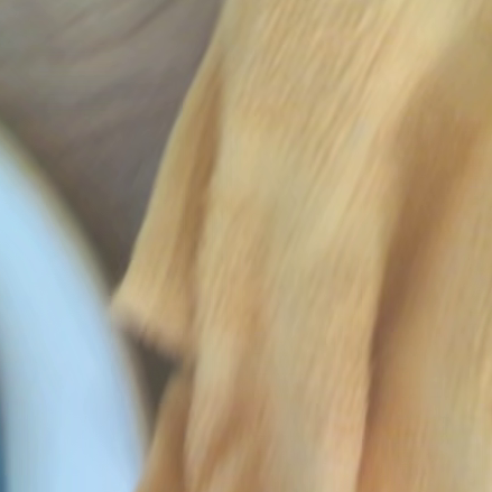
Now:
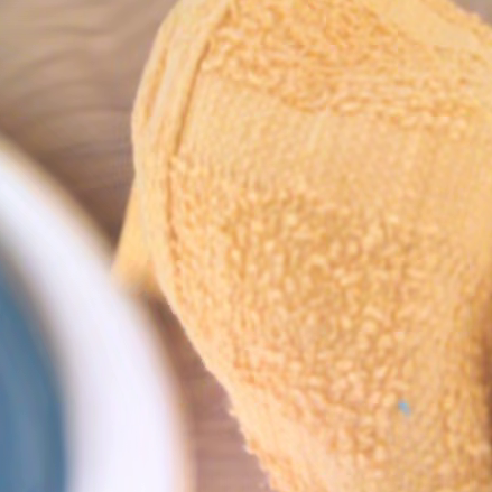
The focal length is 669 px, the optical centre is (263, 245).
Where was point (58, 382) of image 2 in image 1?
out of view
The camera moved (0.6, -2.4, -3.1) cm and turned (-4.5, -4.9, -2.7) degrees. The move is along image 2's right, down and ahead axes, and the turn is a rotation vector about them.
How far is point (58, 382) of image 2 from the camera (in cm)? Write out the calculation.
Same point in image 1: out of view, so can't triangulate
Depth ≈ 23.0 cm
